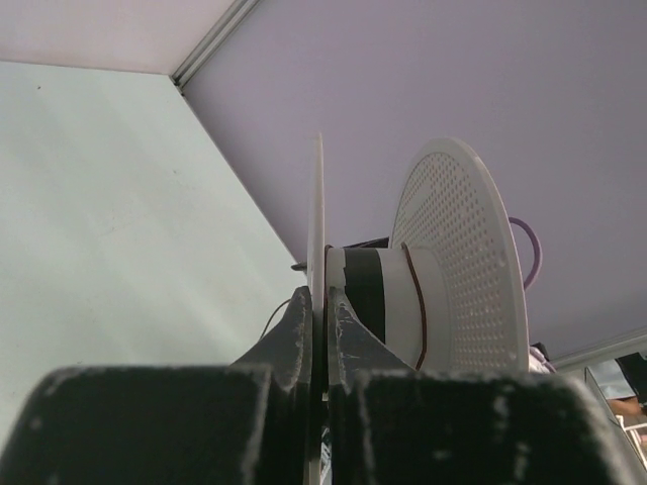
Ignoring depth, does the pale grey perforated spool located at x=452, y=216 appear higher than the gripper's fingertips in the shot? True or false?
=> true
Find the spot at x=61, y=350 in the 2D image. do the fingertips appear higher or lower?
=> higher
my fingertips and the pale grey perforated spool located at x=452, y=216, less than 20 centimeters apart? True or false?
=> true
